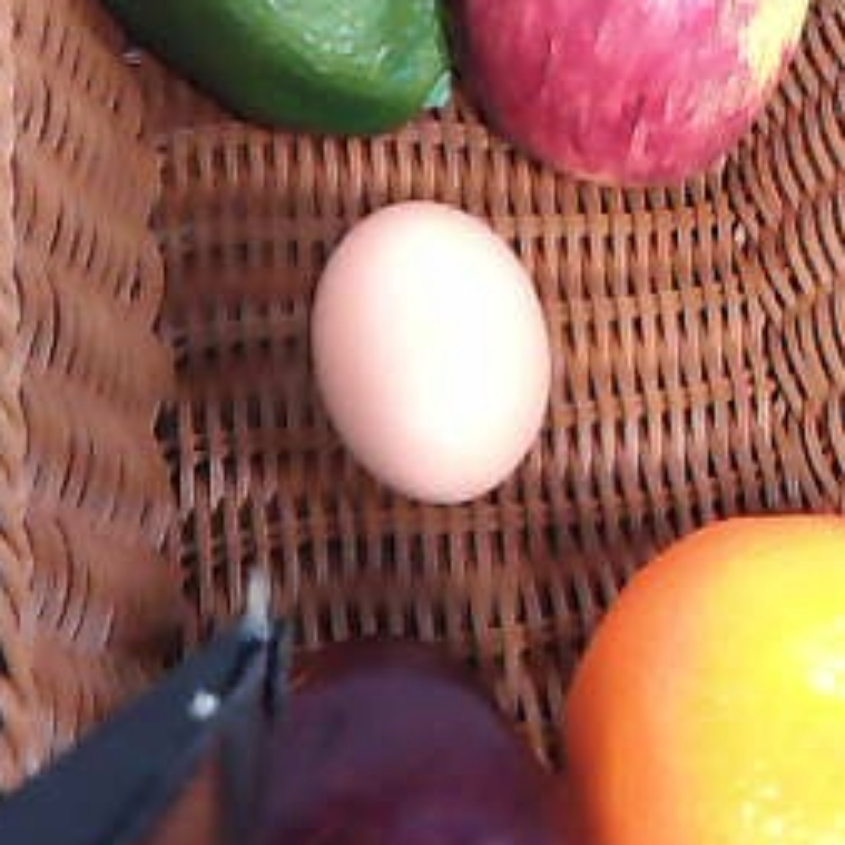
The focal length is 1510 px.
Operator: Taking the brown woven wicker basket near (x=809, y=328) as the reference point, is the egg to the right or to the left in the picture?
Robot: Left
Operator: Is the egg too wide relative to a 11 cm gripper opening? Return a boolean.
Robot: False
